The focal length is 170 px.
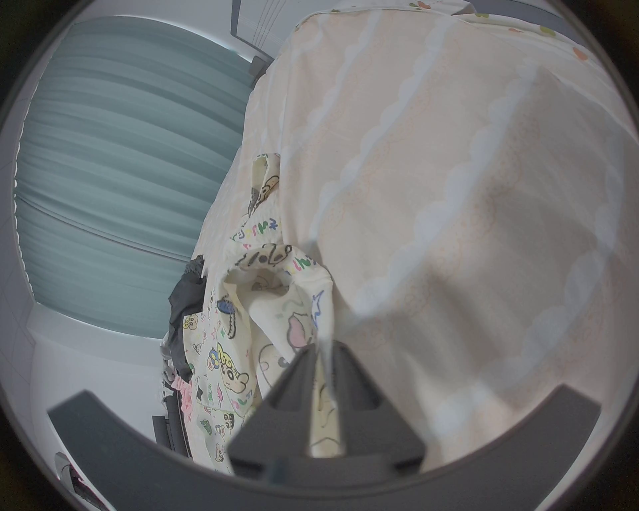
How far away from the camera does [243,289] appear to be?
13.0cm

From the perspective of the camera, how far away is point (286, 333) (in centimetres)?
11.4

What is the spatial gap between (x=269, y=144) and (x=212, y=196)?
4.400 feet

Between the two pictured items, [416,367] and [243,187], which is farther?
[243,187]

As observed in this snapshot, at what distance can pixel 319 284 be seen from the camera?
0.121 metres

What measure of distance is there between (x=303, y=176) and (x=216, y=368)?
355mm

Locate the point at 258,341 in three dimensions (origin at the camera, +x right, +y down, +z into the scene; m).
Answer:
(-0.053, 0.075, 0.135)

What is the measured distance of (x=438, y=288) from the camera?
0.069m

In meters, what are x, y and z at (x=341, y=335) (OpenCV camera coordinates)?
(0.014, 0.049, 0.100)

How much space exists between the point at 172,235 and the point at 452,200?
1.812 meters

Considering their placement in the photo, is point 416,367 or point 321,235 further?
point 321,235

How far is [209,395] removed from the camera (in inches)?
10.15

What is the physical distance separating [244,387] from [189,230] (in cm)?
165.1

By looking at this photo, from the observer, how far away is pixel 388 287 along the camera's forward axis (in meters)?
0.088

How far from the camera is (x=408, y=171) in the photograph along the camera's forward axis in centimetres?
8.8

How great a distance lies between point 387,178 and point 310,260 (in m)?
0.079

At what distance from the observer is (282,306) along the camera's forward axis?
124 millimetres

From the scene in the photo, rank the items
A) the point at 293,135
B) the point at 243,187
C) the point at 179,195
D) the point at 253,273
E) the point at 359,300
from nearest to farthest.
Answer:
the point at 359,300
the point at 253,273
the point at 293,135
the point at 243,187
the point at 179,195

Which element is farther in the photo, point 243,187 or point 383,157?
point 243,187

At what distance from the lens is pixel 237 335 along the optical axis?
11.7cm

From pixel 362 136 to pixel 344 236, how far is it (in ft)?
0.276

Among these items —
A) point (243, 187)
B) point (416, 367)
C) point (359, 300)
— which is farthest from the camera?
point (243, 187)

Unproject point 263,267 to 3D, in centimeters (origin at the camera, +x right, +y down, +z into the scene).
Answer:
(-4.4, 0.9, 13.2)
